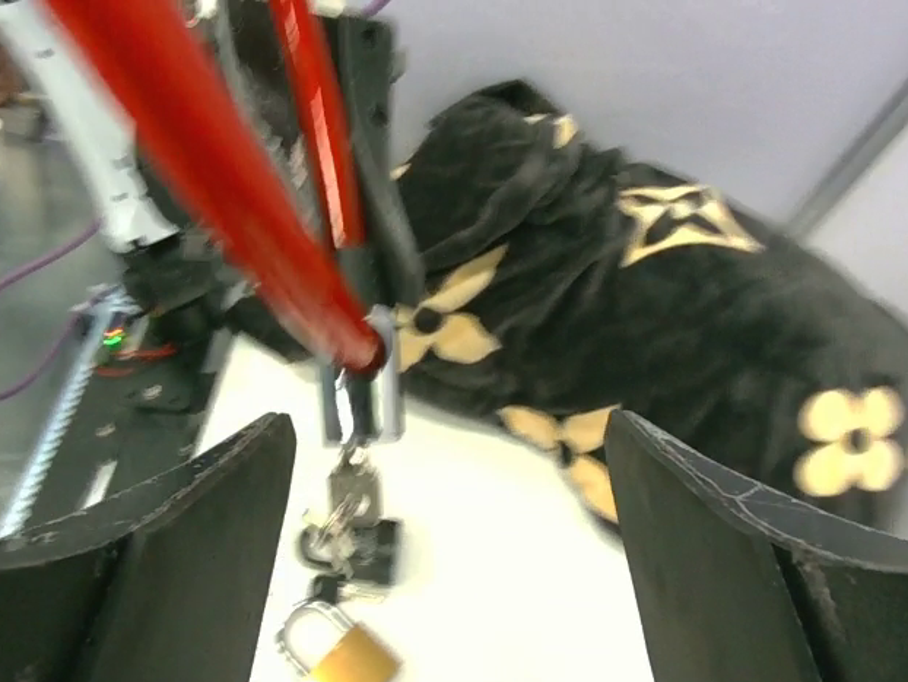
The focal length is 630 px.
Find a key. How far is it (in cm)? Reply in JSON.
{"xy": [333, 590], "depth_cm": 54.3}
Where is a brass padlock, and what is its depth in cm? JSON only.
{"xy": [354, 671], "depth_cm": 50.2}
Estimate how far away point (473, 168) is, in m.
0.617
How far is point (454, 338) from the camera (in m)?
0.591
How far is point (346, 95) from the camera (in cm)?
22.3
